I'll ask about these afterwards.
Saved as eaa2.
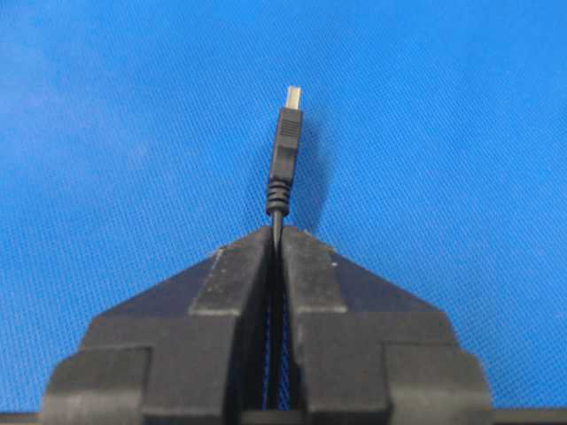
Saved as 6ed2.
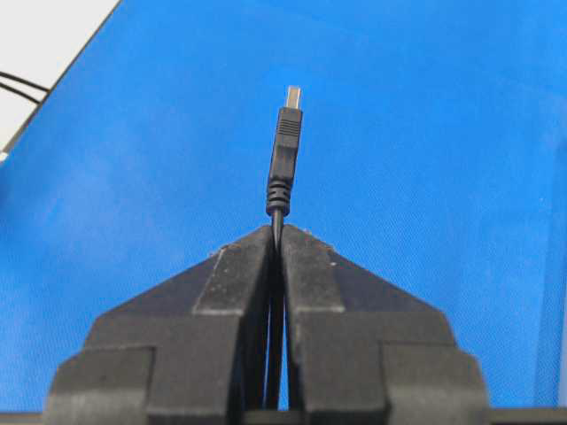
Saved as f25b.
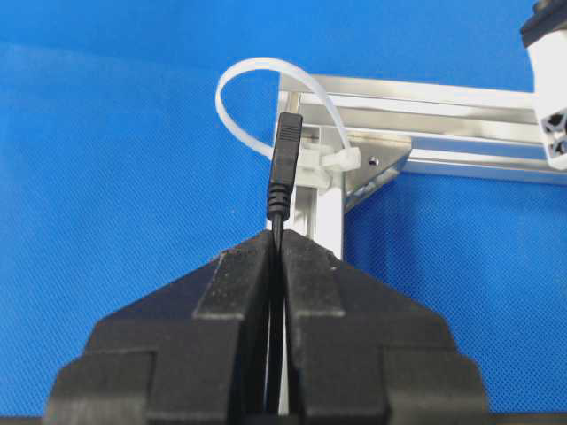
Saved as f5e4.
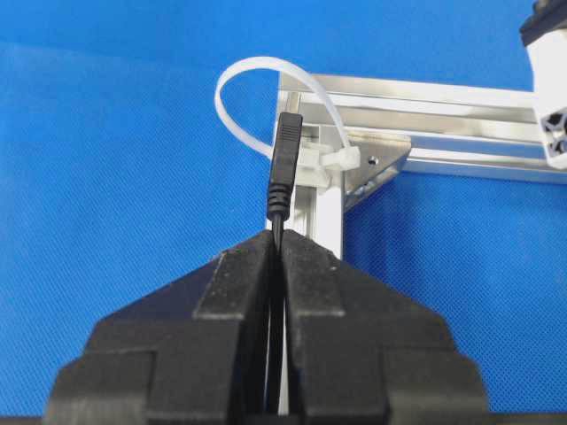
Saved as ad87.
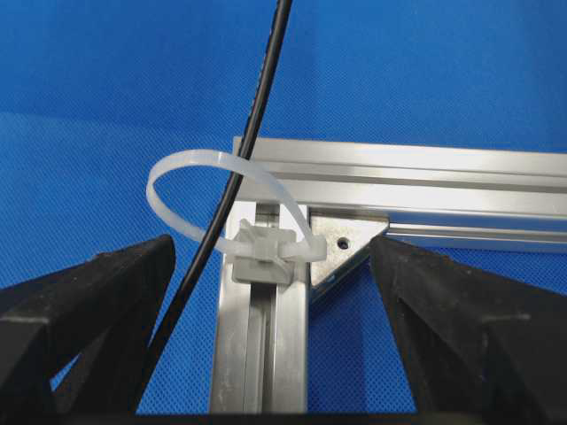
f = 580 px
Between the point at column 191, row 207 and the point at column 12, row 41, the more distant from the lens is the point at column 12, row 41.
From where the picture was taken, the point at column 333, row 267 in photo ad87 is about 19.4 centimetres away.
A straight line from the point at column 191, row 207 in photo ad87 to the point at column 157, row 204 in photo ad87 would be 6.4 centimetres long.
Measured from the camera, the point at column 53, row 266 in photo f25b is 22.8 centimetres away.
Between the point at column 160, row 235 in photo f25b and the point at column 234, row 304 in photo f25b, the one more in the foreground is the point at column 234, row 304 in photo f25b.
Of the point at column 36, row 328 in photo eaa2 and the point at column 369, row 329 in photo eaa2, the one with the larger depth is the point at column 36, row 328 in photo eaa2.
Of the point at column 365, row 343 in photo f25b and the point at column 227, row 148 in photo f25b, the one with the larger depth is the point at column 227, row 148 in photo f25b.
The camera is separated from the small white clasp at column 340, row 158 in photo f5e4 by 21.4 centimetres.
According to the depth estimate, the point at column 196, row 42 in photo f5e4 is 28.5 centimetres from the camera.
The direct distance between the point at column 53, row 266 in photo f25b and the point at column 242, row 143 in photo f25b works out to 9.5 centimetres.
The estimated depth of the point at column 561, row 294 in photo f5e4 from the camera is 23.2 centimetres.
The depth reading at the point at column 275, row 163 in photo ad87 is 20.7 centimetres.
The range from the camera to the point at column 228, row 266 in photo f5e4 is 11.7 centimetres.
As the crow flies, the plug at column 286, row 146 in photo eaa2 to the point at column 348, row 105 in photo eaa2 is 5.5 centimetres.
